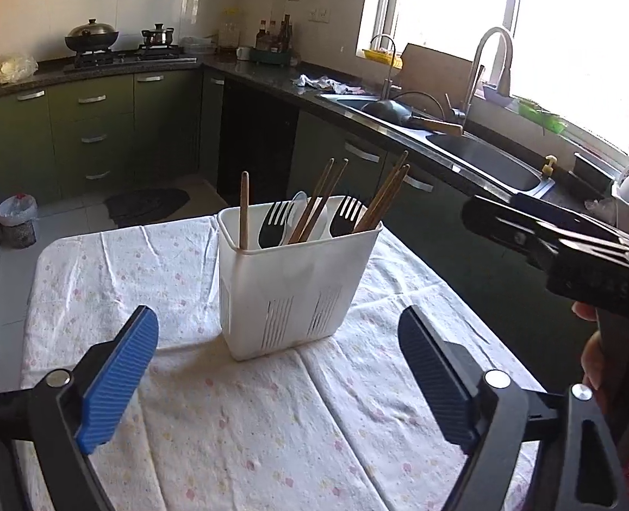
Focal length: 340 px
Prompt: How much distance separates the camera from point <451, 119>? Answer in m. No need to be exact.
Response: 1.03m

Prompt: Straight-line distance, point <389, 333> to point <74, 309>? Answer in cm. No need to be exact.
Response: 40cm

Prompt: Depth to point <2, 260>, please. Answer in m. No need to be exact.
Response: 1.12m

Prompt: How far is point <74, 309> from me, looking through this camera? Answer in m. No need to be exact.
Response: 0.33m

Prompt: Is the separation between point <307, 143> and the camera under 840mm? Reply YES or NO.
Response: NO

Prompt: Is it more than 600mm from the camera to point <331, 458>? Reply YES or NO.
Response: NO

